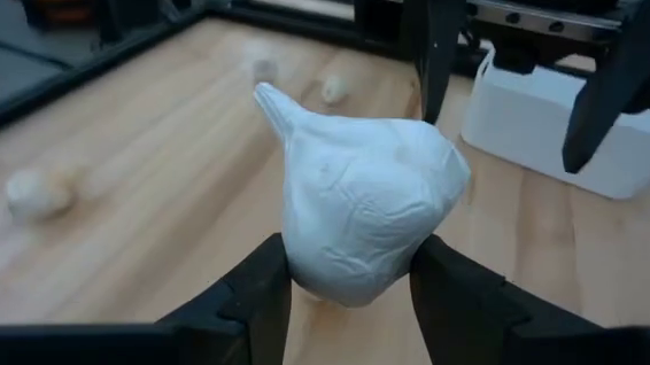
> Which sits closer to the camera, the surface at column 632, row 241 or the surface at column 221, row 30, in this frame? Answer in a sentence.
The surface at column 632, row 241 is closer.
> depth from camera for the surface at column 573, row 134
(Unit: millimetres) Tell me briefly.
143 mm, roughly.
> Any idea how far the surface at column 632, row 241 is from the surface at column 221, row 30 (millimetres)? Tell me briefly.
~606 mm
> Looking at this photo, what's the depth of the surface at column 190, row 186 (millimetres)? Tell me briefly.
Maybe 349 mm.
